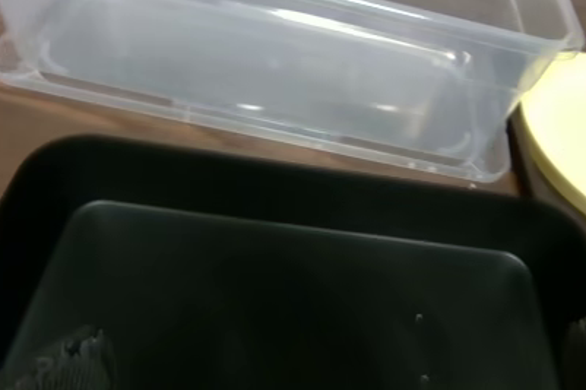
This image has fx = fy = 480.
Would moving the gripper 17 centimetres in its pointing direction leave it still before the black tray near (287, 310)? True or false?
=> false
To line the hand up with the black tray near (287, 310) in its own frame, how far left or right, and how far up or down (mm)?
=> 22 millimetres to the left and 84 millimetres down
